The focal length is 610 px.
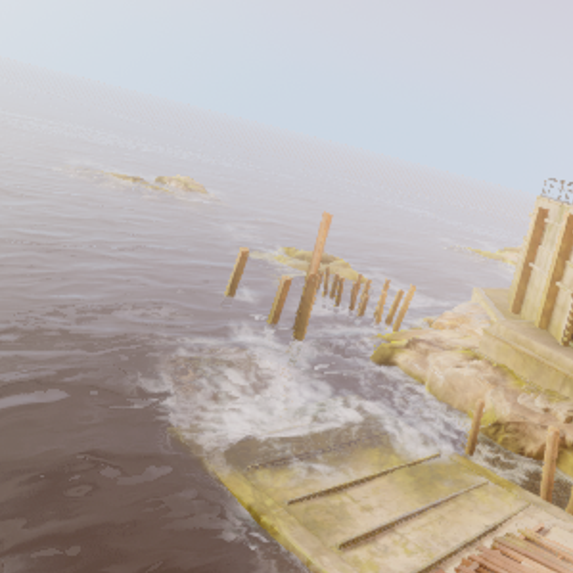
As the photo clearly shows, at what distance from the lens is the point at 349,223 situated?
7152 cm

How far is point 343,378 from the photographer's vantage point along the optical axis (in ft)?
83.2

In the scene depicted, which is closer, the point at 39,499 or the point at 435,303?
the point at 39,499

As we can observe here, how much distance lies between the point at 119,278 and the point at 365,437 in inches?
681

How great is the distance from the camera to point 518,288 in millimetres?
27557

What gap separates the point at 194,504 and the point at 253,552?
7.77ft

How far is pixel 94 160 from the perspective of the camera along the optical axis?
72915 mm

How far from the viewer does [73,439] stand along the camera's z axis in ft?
58.4

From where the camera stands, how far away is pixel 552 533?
49.4 feet

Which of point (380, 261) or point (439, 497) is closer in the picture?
point (439, 497)

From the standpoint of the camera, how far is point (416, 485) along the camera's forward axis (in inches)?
653

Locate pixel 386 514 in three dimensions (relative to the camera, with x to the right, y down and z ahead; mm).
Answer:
(2466, 5209, 15161)

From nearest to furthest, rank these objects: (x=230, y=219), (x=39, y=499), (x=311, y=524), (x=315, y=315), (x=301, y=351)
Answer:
(x=311, y=524) → (x=39, y=499) → (x=301, y=351) → (x=315, y=315) → (x=230, y=219)

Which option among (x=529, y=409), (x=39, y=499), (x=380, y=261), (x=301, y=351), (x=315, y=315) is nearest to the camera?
(x=39, y=499)

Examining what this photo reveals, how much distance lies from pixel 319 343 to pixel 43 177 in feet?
116

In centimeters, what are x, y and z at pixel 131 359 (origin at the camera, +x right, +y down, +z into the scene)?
(-498, 224, 2266)

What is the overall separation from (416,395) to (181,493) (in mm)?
10055

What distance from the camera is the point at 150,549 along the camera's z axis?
14.4m

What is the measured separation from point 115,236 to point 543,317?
86.7 feet

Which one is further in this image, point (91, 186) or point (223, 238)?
point (91, 186)

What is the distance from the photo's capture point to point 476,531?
1486cm

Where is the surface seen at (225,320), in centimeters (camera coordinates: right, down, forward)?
(-249, 134, 2909)

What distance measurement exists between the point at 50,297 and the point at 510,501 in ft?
64.2
